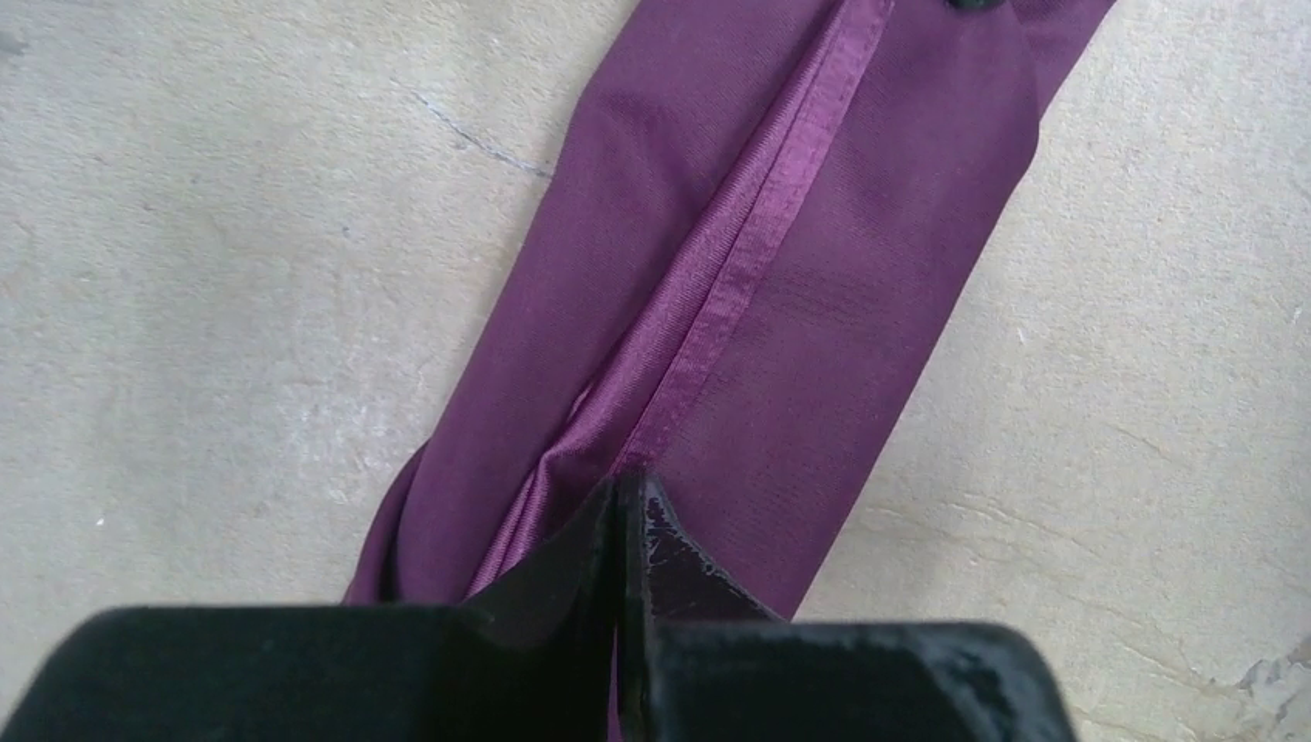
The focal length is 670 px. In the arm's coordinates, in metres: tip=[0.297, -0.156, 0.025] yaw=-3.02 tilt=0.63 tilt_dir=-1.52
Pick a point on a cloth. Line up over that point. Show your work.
Cloth: pixel (803, 138)
Going straight down, the gripper lands at: (630, 480)
Error right in the image ~ 0.039 m
Error up in the image ~ 0.077 m
Image right, in the arm's axes = (cos(yaw), sin(yaw)) = (cos(-3.02), sin(-3.02)) = (-0.993, -0.121)
Image up, in the arm's axes = (-sin(yaw), cos(yaw)) = (0.121, -0.993)
Move = error right * image right + error up * image up = 0.039 * (-0.993, -0.121) + 0.077 * (0.121, -0.993) = (-0.029, -0.081) m
New position = tip + move = (0.297, -0.156) + (-0.029, -0.081) = (0.268, -0.237) m
Length of the move = sqrt((-0.029)**2 + (-0.081)**2) = 0.086 m
Lined up before the move (within 0.02 m)? 0.086 >= 0.02, so no
